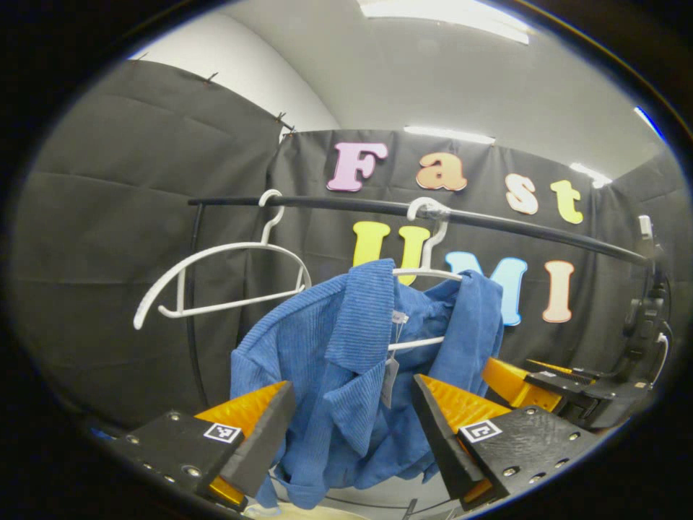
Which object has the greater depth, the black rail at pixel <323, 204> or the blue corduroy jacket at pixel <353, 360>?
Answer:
the black rail
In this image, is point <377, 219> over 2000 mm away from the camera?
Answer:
no
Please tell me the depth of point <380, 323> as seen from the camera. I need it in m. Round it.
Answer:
around 0.21 m
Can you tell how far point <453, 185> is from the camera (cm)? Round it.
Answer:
around 93 cm
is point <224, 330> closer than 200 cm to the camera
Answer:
yes
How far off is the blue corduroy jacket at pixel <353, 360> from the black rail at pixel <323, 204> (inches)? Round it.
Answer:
around 9 in
